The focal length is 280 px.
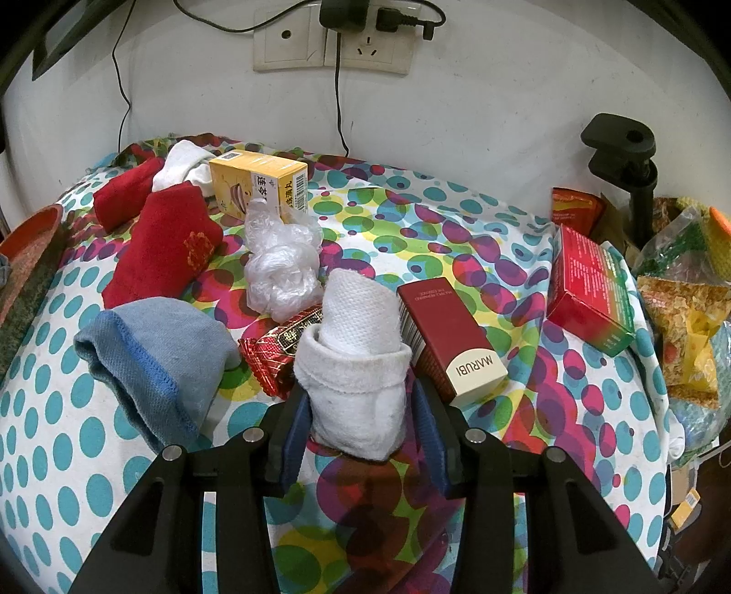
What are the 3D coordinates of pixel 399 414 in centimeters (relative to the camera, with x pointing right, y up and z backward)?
(1.3, -3.9, -9.8)

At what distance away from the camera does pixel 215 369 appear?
0.107 metres

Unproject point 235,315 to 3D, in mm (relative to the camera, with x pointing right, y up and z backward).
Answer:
(-75, -3, -148)

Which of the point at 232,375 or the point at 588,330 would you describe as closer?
the point at 232,375

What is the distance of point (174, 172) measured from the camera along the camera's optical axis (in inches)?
7.54

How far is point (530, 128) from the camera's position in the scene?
0.676 feet

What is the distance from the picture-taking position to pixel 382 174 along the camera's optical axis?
0.271 meters

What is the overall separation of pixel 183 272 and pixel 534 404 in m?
0.217

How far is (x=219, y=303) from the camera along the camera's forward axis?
0.153 m

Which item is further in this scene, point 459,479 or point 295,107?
point 295,107

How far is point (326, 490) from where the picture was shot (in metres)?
0.097

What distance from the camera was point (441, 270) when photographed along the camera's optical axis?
18.4cm

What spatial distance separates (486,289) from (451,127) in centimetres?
17.9

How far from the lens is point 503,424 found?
0.104 meters

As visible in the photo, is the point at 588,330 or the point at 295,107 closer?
the point at 588,330

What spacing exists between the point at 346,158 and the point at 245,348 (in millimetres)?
247

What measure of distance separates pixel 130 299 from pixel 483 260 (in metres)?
0.244

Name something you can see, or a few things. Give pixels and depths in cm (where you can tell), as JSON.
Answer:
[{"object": "red foil packet", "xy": [279, 350], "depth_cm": 11.8}, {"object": "dotted cloth", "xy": [68, 439]}, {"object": "rolled white sock", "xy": [354, 361], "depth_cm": 9.0}, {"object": "maroon box", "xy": [450, 338], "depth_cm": 11.7}]
